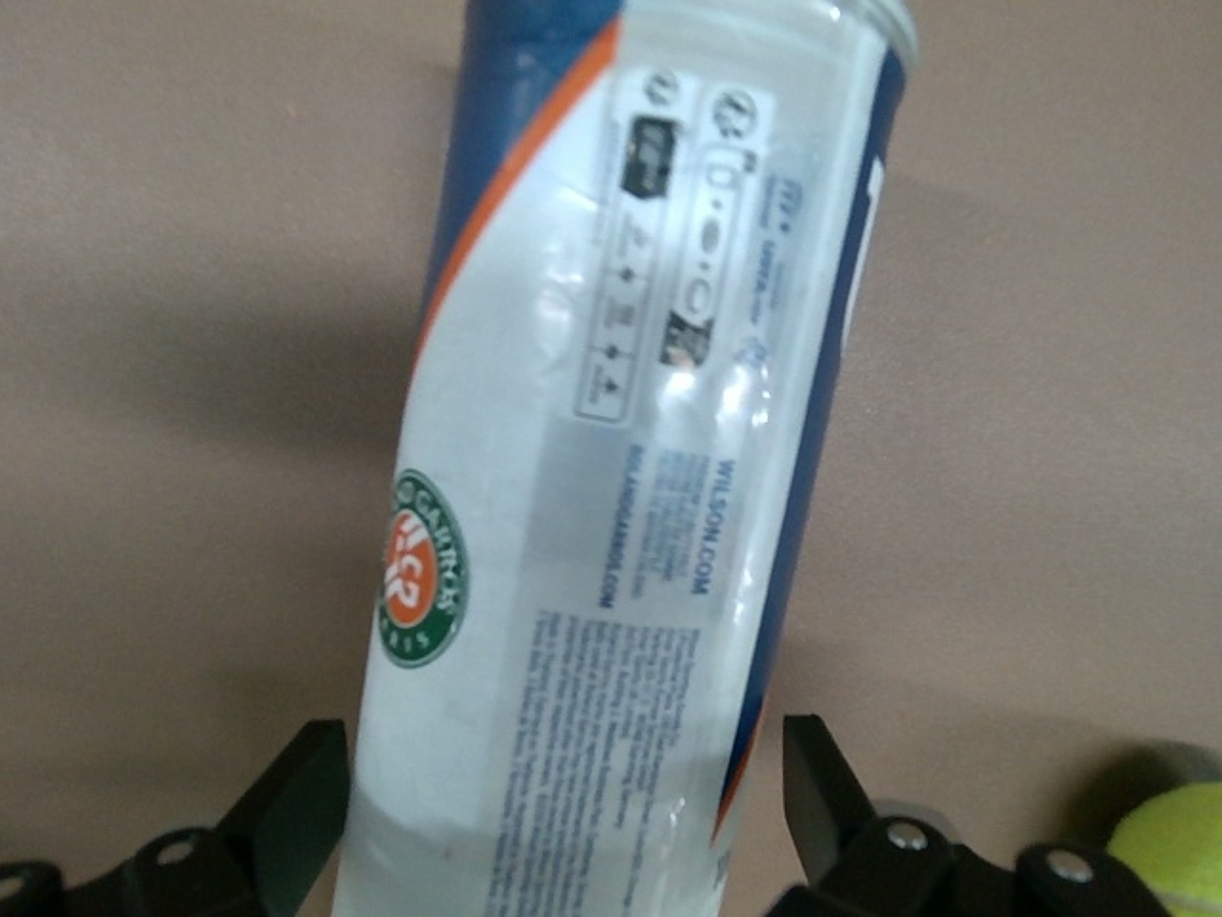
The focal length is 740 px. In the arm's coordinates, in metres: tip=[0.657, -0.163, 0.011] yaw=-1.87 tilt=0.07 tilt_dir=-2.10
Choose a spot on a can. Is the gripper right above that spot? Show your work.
Can: at (663, 172)
Where the gripper would land: (566, 730)
Gap right in the picture ~ 0.014 m
Gap up in the picture ~ 0.105 m
Picture right, in the arm's axes = (cos(yaw), sin(yaw)) = (cos(-1.87), sin(-1.87)) = (-0.295, -0.956)
Picture up, in the arm's axes = (-sin(yaw), cos(yaw)) = (0.956, -0.295)
Move = gap right * picture right + gap up * picture up = 0.014 * (-0.295, -0.956) + 0.105 * (0.956, -0.295) = (0.096, -0.044) m
New position = tip + move = (0.657, -0.163) + (0.096, -0.044) = (0.753, -0.207) m
Length of the move = sqrt(0.096**2 + (-0.044)**2) = 0.106 m
Lined up (within 0.02 m)? 0.106 >= 0.02, so no
